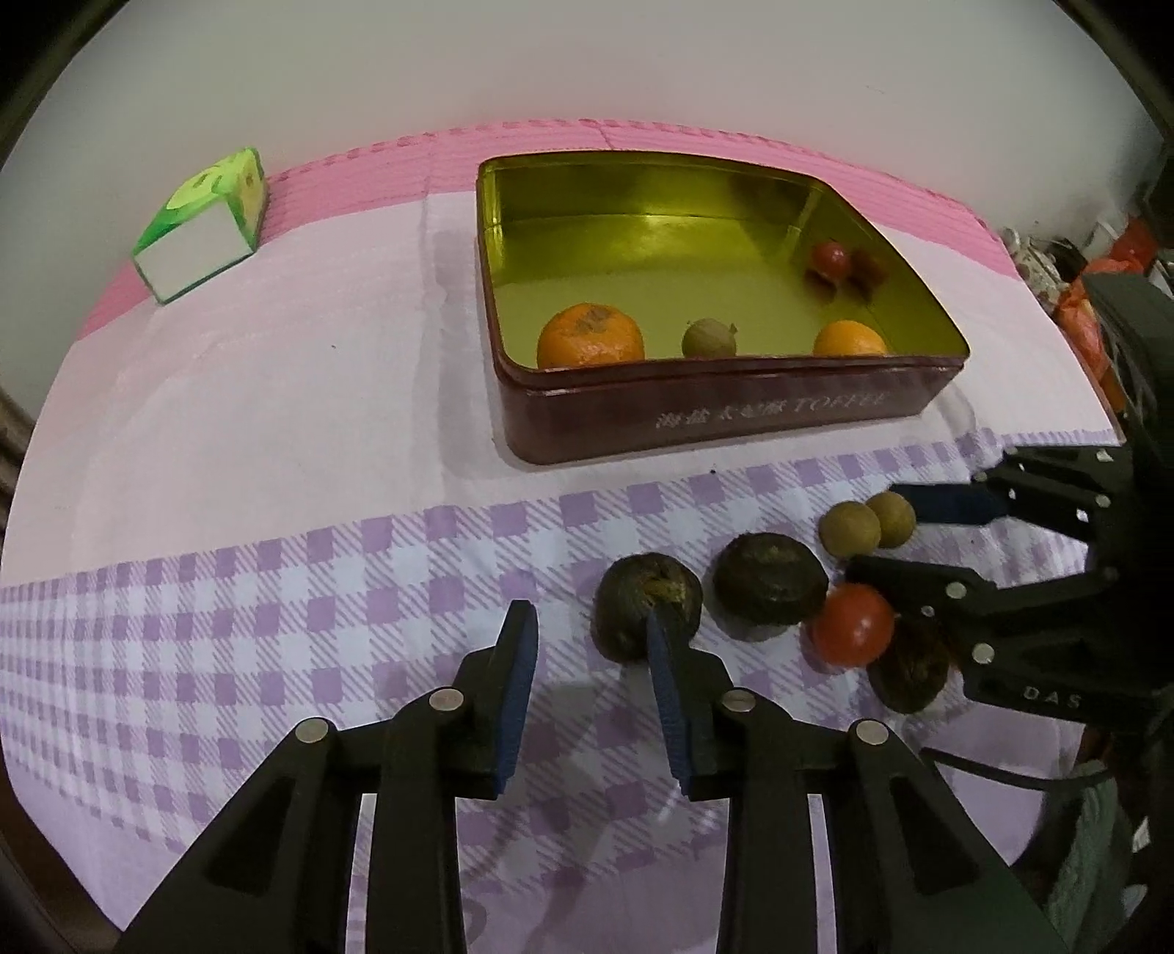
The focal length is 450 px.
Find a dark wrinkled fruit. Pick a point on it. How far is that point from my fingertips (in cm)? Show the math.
Where the fingertips would meet: pixel (588, 614), depth ≈ 13.1 cm
Dark wrinkled fruit: pixel (642, 581), depth ≈ 13.4 cm
Ahead = object depth − fingertip depth = 13.4 − 13.1 = 0.3 cm
Right of the fingertips ≈ 1.6 cm
Down from the fingertips ≈ -0.9 cm
Total distance = √(ahead² + right² + down²) = √(0.3² + 1.6² + (-0.9)²) = 1.9 cm
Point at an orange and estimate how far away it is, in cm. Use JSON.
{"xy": [580, 336], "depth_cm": 15.6}
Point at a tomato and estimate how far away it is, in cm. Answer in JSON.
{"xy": [853, 624], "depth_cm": 12.9}
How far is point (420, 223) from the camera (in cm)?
23.8
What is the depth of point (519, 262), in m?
0.222
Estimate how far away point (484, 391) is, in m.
0.183
